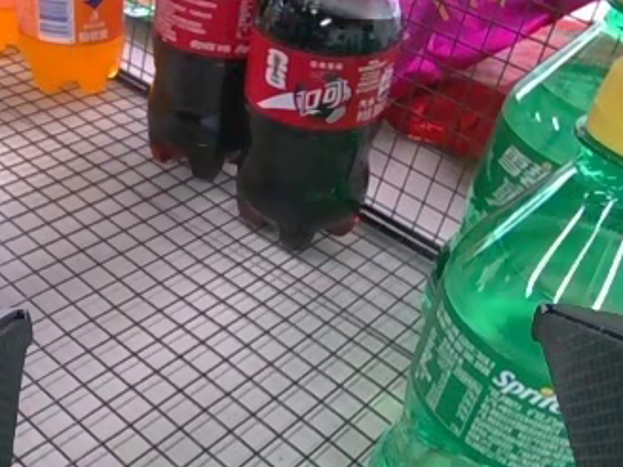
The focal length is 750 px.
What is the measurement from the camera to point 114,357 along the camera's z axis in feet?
0.95

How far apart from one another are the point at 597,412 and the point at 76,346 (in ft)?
0.78

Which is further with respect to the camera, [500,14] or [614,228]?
[500,14]

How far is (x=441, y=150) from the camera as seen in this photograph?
0.47 m

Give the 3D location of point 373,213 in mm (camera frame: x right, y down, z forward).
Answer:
(32, -10, 403)

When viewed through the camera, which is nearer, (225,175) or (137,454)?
(137,454)

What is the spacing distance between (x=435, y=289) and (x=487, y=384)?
32mm

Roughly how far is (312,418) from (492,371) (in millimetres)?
124

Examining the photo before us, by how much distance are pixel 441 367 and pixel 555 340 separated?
0.09 m

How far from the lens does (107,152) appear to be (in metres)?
0.41

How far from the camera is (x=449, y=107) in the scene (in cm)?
47.3

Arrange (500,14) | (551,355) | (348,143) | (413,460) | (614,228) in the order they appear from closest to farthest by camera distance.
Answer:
1. (551,355)
2. (614,228)
3. (413,460)
4. (348,143)
5. (500,14)

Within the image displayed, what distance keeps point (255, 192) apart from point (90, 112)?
0.518 feet

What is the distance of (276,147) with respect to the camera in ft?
1.06

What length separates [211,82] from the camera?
13.86 inches

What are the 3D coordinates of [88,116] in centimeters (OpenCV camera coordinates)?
(-13.3, -7.0, 44.0)

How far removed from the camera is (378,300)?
35.6 centimetres

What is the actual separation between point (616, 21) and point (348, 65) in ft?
0.32

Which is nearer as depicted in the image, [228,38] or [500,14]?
[228,38]

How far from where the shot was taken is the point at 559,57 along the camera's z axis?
0.28 m

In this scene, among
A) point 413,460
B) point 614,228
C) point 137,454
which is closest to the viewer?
point 614,228

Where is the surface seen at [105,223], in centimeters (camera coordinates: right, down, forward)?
(-10.1, -0.5, 36.1)

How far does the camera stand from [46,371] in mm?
275
